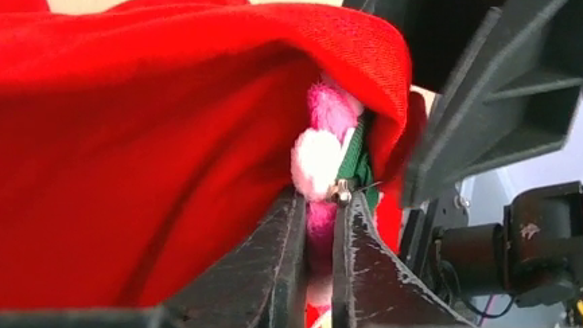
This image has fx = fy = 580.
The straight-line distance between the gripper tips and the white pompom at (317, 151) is 0.02 meters.
